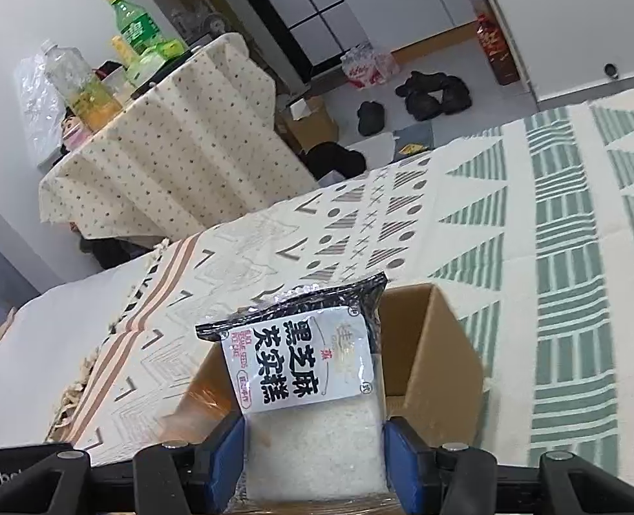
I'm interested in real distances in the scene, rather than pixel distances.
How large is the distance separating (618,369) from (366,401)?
8.00 inches

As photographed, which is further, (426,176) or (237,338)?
(426,176)

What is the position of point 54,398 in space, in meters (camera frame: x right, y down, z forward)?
(-0.409, 0.210, 0.646)

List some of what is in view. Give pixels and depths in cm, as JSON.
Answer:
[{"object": "sesame cake pack", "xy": [304, 361], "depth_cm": 13.3}]

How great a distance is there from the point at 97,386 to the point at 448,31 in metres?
2.452

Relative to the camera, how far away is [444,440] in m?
0.208

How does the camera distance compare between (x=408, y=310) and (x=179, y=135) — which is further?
(x=179, y=135)

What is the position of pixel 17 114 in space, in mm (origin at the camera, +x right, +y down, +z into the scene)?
(-1133, -578, 1526)

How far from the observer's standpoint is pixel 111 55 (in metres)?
1.588

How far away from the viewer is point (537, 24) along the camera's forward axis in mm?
1193

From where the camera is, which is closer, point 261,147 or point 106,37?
point 261,147

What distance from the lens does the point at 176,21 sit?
2745 millimetres

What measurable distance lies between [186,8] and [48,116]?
177.7 cm

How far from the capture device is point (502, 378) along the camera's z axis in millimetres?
289

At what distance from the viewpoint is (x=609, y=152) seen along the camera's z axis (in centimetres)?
38.9

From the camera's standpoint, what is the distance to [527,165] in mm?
454

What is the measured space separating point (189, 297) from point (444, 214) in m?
0.373

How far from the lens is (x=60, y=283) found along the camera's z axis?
1.604 metres
